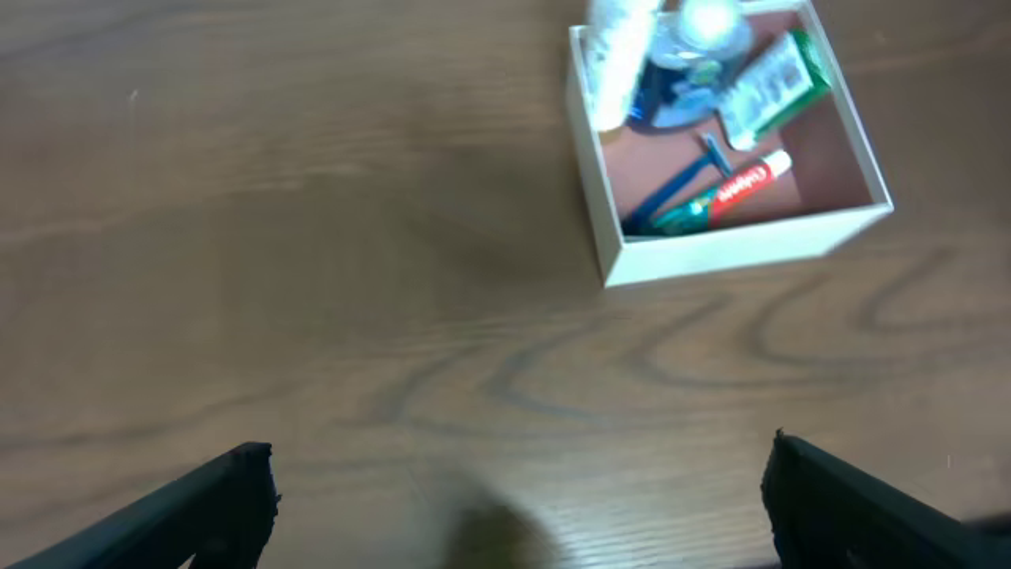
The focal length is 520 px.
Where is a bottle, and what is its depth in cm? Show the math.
Pixel: (612, 37)
Edges: (585, 54), (642, 69)
Apparent size = sqrt((642 - 585)^2 + (69 - 54)^2) = 59 px
Physical size ≈ 4.3 cm
Distance = focal length * physical size / apparent size = 520 * 4.3 / 59 = 37.9 cm
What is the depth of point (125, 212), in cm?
47.5
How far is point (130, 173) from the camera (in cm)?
48.8
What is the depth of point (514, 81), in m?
0.498
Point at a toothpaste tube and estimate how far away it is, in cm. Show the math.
Pixel: (697, 214)
Edges: (663, 233), (790, 162)
Apparent size = sqrt((790 - 663)^2 + (233 - 162)^2) = 145 px
Physical size ≈ 12.7 cm
Distance = focal length * physical size / apparent size = 520 * 12.7 / 145 = 45.5 cm
